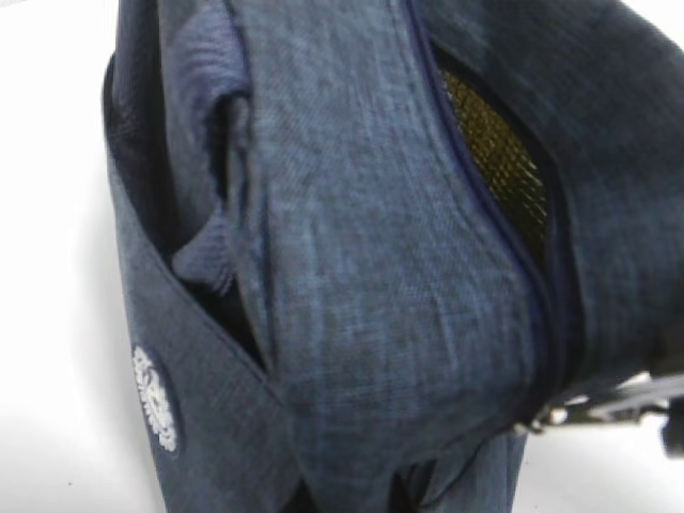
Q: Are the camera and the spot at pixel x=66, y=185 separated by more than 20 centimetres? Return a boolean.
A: True
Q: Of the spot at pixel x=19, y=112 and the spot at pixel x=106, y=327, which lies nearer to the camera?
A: The spot at pixel x=106, y=327.
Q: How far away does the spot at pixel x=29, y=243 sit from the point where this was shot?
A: 28.8 centimetres.
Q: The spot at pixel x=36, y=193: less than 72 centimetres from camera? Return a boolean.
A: True
